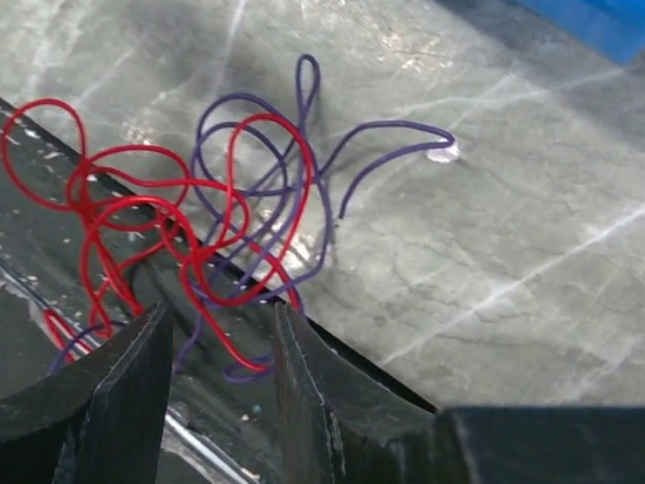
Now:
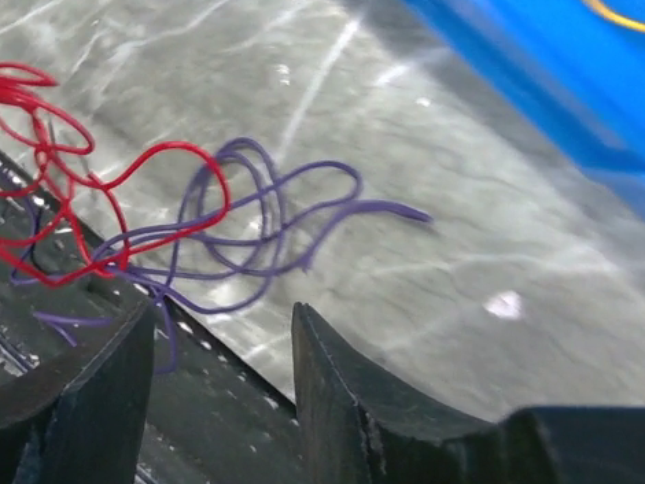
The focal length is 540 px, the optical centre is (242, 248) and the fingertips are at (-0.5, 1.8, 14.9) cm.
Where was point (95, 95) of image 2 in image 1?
[71, 31]
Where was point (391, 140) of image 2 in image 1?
[322, 14]
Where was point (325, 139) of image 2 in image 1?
[264, 26]
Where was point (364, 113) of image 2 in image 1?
out of view
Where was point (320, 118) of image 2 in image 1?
[257, 9]
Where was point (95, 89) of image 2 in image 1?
[71, 26]
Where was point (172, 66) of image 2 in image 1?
out of view
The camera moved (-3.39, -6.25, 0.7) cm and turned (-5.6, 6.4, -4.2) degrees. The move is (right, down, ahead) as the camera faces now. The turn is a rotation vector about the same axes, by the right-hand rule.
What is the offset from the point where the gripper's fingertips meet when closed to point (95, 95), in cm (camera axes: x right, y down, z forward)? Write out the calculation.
Match in image 1: (71, 31)
Lens distortion: small
With the camera's turn undone = (71, 31) rotated by (5.6, -6.4, 4.2) degrees = (12, -60)
Parallax in y = -60 - 95 = -155 px
Pixels from centre = -60 - 248 = -308 px
Depth = (focal length * move down - pixels from centre * move ahead) / parallax = (540 * (-6.25) - (-308) * 0.7) / (-155) = (-3375 - (-215.6)) / (-155) = -3159.4 / (-155) = 20.4 cm
Right of the camera = (x - centre x) * depth / focal length = (95 - 242) * 20.4 / 540 = -5.6 cm
Down from the camera = (y - centre y) * depth / focal length = (95 - 248) * 20.4 / 540 = -5.8 cm
From the fingertips = (right, down, depth) - fingertips = (-5.6, -5.8, 20.4) - (-0.5, 1.8, 14.9) = (-5.1, -7.6, 5.5) cm
Is that point where the fingertips would close? no
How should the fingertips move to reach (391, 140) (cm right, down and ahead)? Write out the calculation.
Match in image 1: (322, 14)
Lens distortion: small
With the camera's turn undone = (322, 14) rotated by (5.6, -6.4, 4.2) degrees = (283, -44)
Parallax in y = -44 - 140 = -184 px
Pixels from centre = -44 - 248 = -292 px
Depth = (focal length * move down - pixels from centre * move ahead) / parallax = (540 * (-6.25) - (-292) * 0.7) / (-184) = (-3375 - (-204.4)) / (-184) = -3170.6 / (-184) = 17.2 cm
Right of the camera = (x - centre x) * depth / focal length = (391 - 242) * 17.2 / 540 = 4.7 cm
Down from the camera = (y - centre y) * depth / focal length = (140 - 248) * 17.2 / 540 = -3.4 cm
From the fingertips = (right, down, depth) - fingertips = (4.7, -3.4, 17.2) - (-0.5, 1.8, 14.9) = (5.2, -5.2, 2.3) cm
Is that point where the fingertips would close? no
